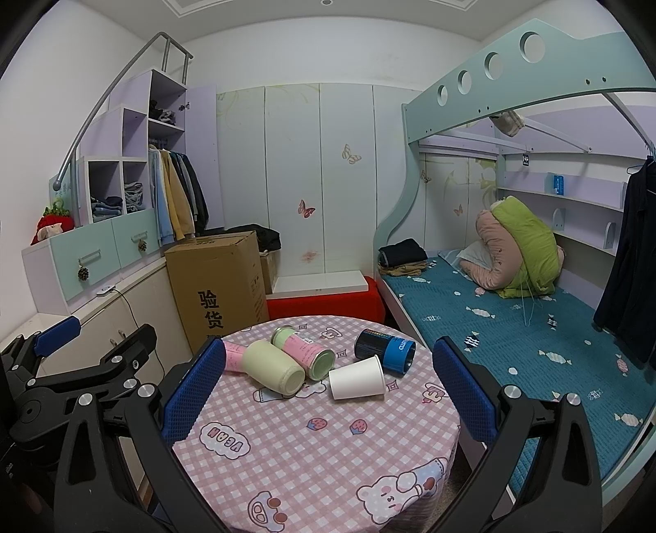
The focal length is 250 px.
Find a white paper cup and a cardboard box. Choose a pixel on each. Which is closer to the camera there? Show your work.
White paper cup: pixel (363, 378), depth ≈ 38.2 cm
Cardboard box: pixel (269, 260), depth ≈ 164.8 cm
Depths: 38.2 < 164.8
Closer: white paper cup
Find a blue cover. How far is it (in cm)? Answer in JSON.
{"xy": [488, 339], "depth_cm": 90.5}
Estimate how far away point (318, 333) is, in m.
0.61
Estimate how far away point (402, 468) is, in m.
0.25
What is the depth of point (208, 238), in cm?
133.3
